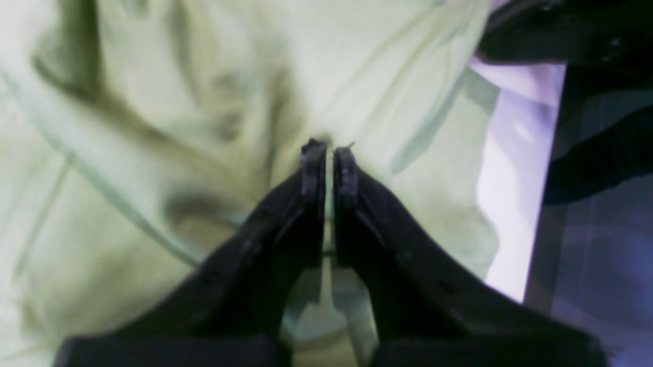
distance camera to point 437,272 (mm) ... 60
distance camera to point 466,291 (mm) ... 56
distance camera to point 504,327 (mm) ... 48
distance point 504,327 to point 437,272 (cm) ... 1.5
